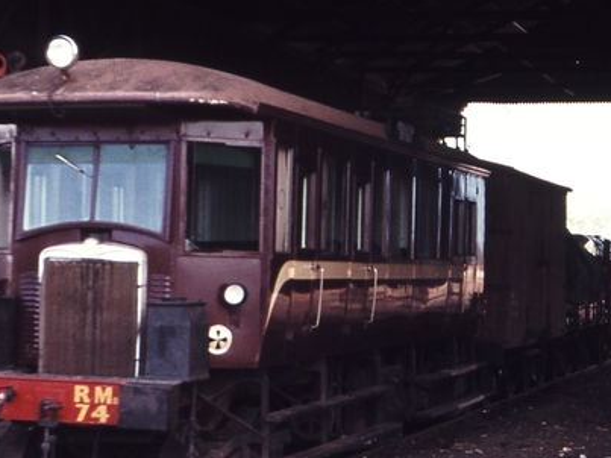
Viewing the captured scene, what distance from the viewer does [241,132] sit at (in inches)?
385

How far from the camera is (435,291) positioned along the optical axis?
14.2 metres

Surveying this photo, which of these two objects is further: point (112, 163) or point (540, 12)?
point (540, 12)

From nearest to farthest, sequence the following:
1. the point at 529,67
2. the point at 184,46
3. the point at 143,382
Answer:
1. the point at 143,382
2. the point at 184,46
3. the point at 529,67

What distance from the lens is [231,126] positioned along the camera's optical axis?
976 cm

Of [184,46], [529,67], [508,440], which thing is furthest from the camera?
[529,67]

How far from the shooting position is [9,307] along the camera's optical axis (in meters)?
9.81

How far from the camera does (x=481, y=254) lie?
16231 millimetres

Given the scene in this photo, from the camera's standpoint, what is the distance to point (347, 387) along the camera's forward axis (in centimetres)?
1249

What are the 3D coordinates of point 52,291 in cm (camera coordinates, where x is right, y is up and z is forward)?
(-188, -47, 964)

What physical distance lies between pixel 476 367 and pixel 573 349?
28.9 ft

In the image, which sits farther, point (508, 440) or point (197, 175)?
point (508, 440)

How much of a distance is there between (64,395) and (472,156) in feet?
25.9

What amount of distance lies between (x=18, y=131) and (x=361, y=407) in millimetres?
4710

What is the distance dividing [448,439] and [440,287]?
1668mm

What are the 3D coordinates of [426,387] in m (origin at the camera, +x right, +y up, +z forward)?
(1.37, -1.79, 14.66)

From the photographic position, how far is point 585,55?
89.3ft

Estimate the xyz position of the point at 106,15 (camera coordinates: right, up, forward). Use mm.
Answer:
(-3206, 3441, 20905)

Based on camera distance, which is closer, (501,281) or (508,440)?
(508,440)

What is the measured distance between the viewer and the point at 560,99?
33599 mm

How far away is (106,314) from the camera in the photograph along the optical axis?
950 centimetres

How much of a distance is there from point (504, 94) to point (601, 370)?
1061 centimetres

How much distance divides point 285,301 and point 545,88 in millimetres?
24557
